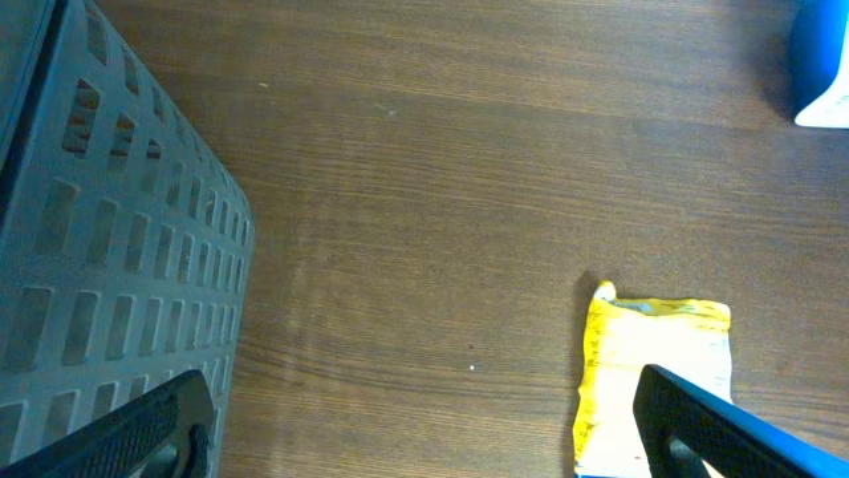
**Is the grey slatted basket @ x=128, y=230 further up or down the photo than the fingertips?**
up

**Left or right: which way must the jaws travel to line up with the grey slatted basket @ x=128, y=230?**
left

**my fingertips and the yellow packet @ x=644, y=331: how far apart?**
roughly 30.8cm

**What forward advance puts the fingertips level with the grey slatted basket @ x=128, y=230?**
roughly 10.5cm

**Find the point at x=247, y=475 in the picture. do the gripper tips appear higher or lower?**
higher

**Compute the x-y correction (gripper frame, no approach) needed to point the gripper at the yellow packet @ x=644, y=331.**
17.6cm right, then 14.5cm down

